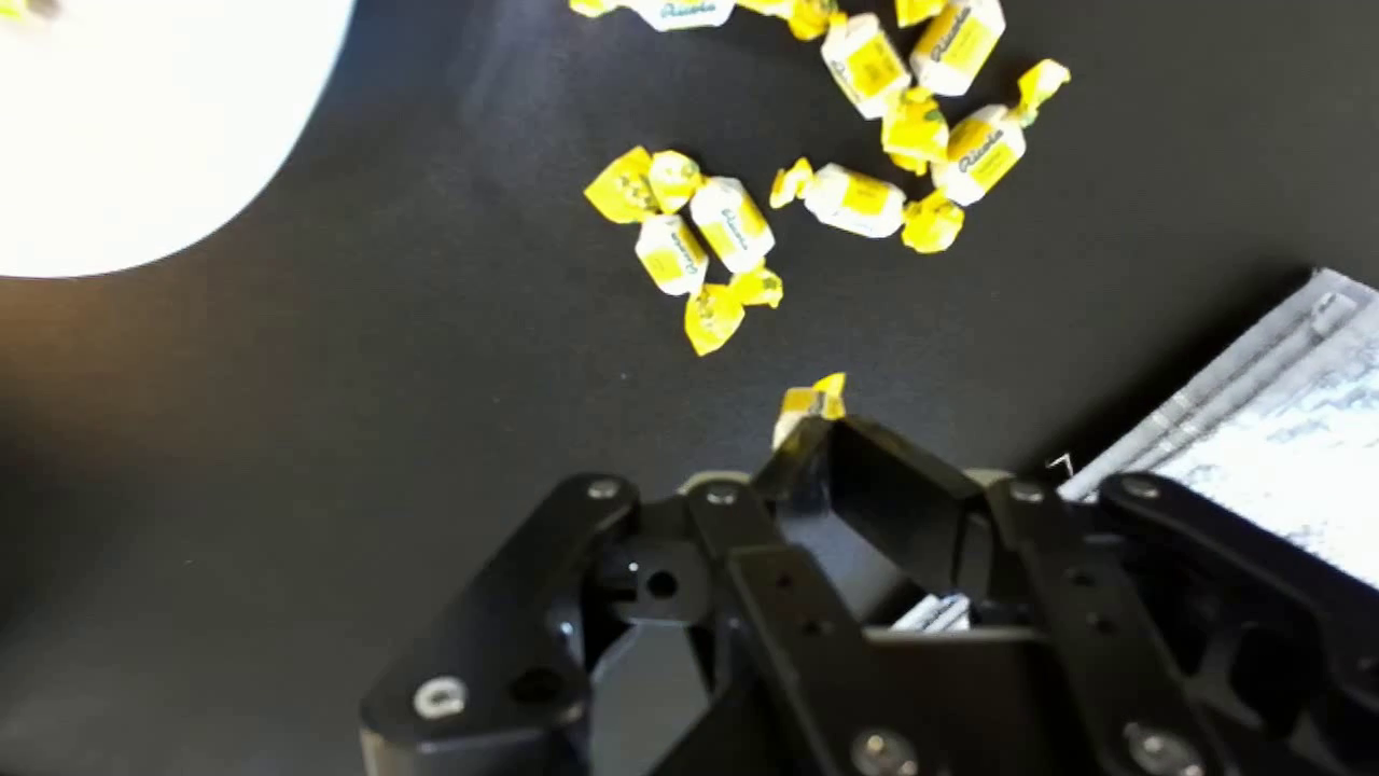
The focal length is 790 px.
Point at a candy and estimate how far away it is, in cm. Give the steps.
Position in the image: (864, 63)
Edge pixels: (835, 78), (892, 45)
Span in the image = sqrt((892 - 835)**2 + (78 - 45)**2) = 66 px
Physical span ~ 1.6 cm
Depth = focal length * physical span / span in the image = 790 * 1.6 / 66 = 19.2 cm
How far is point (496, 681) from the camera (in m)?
0.09
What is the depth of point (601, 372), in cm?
26.7
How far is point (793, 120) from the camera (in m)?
0.22
